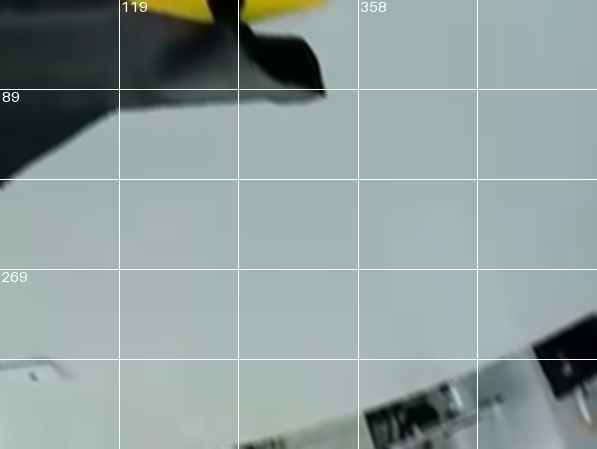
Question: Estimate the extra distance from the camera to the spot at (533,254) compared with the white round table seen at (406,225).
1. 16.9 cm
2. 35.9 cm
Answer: 1.

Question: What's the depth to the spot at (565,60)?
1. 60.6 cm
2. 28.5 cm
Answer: 2.

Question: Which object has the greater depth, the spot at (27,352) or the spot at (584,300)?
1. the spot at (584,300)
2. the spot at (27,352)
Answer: 1.

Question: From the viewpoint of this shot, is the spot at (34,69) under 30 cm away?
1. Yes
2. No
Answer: 1.

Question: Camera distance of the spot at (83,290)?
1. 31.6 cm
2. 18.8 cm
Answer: 1.

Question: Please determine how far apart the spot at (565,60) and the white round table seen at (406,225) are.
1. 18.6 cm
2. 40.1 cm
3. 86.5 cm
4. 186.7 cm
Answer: 1.

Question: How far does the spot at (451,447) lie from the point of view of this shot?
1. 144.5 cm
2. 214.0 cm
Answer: 2.

